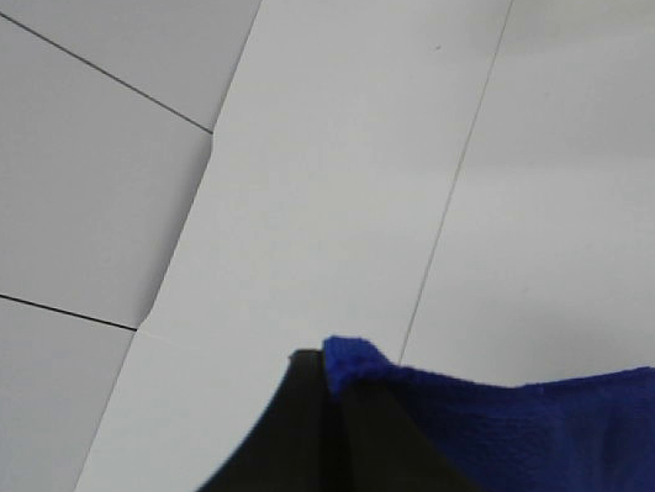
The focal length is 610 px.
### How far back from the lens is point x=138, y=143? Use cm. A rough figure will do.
110cm

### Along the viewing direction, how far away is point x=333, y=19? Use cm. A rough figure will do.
102cm

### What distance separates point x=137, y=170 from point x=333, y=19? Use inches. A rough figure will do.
17in

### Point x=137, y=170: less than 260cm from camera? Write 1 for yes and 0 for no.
1

